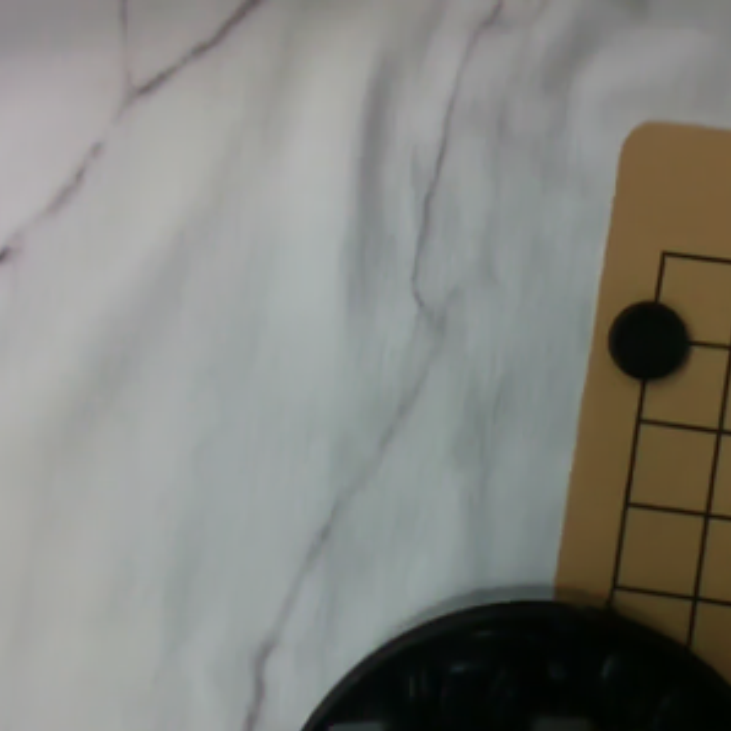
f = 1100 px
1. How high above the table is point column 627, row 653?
1.7 inches
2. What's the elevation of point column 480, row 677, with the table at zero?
1.6 inches
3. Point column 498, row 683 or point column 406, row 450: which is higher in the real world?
point column 498, row 683
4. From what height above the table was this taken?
11.9 inches
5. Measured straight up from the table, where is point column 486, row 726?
1.6 inches
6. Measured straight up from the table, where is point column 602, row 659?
1.7 inches
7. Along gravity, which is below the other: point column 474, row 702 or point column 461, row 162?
point column 461, row 162
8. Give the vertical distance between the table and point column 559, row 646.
1.6 inches
